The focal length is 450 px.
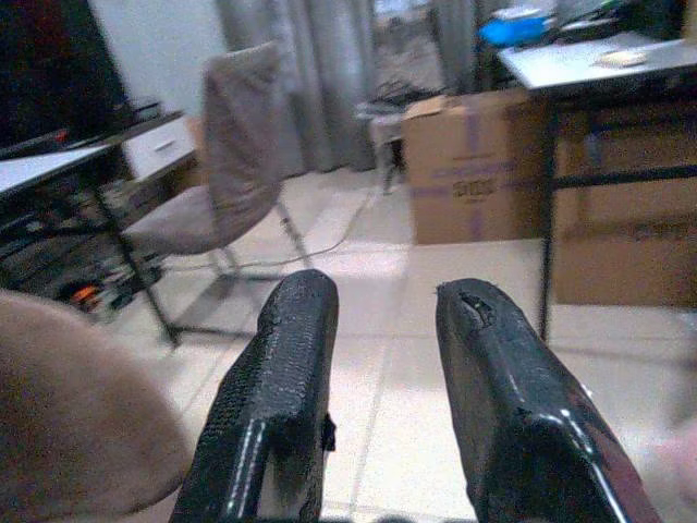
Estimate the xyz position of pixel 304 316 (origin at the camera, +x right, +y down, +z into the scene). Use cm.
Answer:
(-0.8, 0.9, 7.3)

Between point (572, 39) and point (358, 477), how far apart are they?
4.232ft

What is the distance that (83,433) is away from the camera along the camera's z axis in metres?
0.532

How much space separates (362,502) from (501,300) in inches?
37.68

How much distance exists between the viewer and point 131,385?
0.558 m

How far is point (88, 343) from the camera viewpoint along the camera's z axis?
22.02 inches

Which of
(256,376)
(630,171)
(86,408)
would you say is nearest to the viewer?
(256,376)

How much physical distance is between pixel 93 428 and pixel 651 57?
1141 millimetres

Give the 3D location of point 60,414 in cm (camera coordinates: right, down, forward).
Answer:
(-34.7, 18.2, 52.6)

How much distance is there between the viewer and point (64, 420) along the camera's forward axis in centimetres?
52.7

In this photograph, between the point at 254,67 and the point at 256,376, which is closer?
the point at 256,376

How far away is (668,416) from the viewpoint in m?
0.919

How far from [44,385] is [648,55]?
1.181 m

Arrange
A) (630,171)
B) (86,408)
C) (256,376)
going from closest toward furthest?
(256,376), (86,408), (630,171)

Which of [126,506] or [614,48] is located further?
[614,48]

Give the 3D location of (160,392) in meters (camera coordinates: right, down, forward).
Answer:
(-0.254, 0.175, 0.590)

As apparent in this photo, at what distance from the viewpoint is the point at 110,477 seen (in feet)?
1.805

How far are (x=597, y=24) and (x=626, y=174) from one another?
1.917 ft

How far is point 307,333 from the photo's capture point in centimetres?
6.9

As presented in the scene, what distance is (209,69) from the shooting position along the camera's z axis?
1.010 metres

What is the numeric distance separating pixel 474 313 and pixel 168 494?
0.664 meters

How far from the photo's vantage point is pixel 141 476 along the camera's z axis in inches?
22.29

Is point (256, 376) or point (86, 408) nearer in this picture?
point (256, 376)
